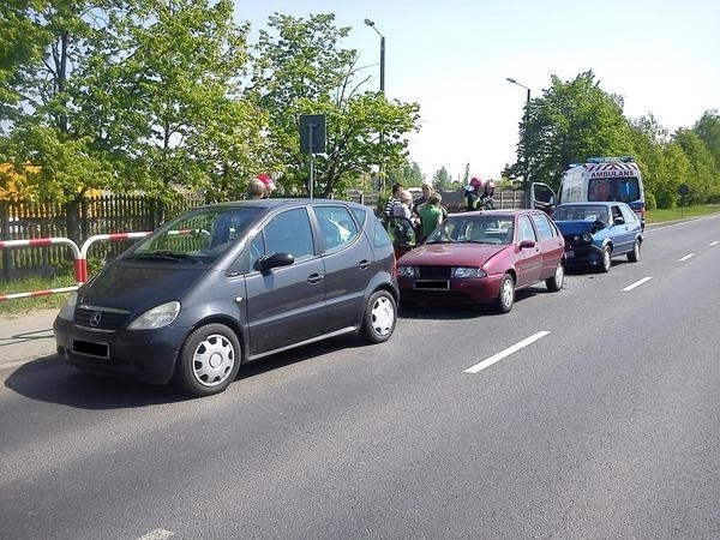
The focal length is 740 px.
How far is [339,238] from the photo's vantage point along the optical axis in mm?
7836

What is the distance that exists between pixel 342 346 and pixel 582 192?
2169 cm

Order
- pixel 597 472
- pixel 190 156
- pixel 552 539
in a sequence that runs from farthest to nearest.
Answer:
pixel 190 156, pixel 597 472, pixel 552 539

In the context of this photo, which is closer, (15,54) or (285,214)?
(285,214)

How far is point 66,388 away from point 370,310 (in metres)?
3.22

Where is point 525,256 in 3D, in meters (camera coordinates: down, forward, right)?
(-0.21, 11.43, 2.54)

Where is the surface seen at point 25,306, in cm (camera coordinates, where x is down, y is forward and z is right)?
(50, 1020, -459)

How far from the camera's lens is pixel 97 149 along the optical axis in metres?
14.0

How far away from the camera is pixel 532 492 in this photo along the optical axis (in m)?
4.18

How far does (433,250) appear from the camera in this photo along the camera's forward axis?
11305 mm

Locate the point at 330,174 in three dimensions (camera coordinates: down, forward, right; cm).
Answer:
(-269, 2091, -83)

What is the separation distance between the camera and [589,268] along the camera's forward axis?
17250mm

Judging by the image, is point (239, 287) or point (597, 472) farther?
point (239, 287)

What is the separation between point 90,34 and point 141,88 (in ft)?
4.24

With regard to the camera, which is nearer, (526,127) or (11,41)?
(11,41)

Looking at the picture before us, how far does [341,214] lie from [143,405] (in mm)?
3088

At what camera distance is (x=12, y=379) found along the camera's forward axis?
6.84 meters

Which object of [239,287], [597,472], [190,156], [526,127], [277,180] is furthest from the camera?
[526,127]

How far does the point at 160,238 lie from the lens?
7.42 meters

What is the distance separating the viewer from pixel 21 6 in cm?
1188

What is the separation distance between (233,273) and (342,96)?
1770cm

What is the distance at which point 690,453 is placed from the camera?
15.8 feet

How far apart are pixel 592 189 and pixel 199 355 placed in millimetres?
24098
